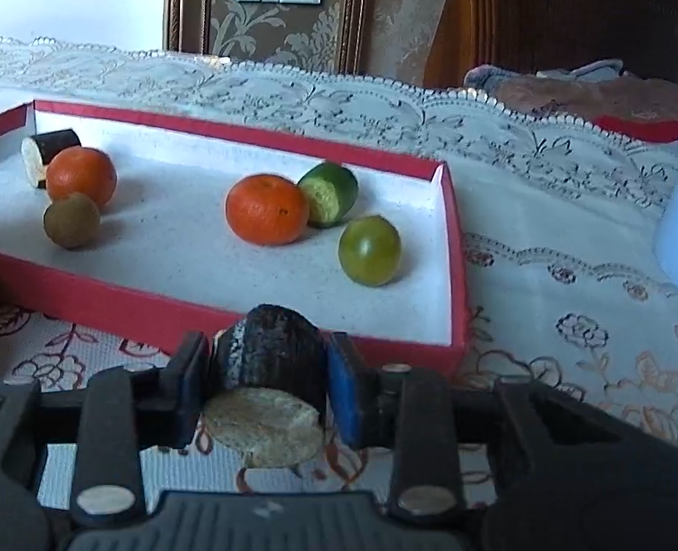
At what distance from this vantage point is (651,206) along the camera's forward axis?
43.5 cm

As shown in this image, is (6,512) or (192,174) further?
(192,174)

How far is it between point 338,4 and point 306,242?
857 millimetres

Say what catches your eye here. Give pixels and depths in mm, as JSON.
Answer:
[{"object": "tablecloth", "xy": [614, 377], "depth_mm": 241}]

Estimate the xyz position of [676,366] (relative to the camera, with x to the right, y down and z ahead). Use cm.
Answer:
(18.2, 5.3, 25.1)

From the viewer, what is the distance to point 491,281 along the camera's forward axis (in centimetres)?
29.8

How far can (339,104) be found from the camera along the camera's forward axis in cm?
53.6

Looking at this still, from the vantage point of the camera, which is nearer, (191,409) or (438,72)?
(191,409)

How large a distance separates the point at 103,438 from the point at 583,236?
0.360m

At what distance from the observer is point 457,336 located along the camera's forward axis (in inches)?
8.24

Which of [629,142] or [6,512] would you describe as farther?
[629,142]

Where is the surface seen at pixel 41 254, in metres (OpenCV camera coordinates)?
(-0.155, -0.008, 0.257)

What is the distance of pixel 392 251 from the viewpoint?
0.868 ft

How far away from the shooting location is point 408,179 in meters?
0.353

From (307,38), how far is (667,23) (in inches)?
62.00

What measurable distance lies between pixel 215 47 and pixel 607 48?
3.954 ft

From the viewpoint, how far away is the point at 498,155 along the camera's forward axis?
1.568ft

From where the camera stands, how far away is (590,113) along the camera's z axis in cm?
102.2
